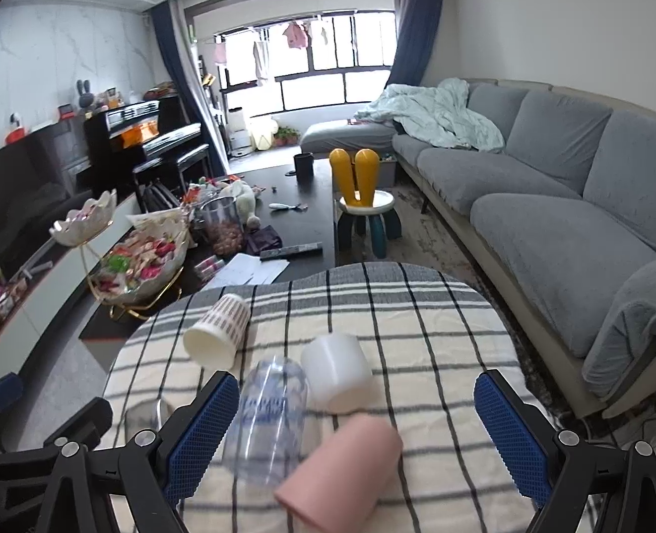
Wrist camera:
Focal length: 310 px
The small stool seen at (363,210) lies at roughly 137 cm from the camera.
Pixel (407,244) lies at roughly 155 cm from the camera.
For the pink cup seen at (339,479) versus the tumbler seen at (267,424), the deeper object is the tumbler.
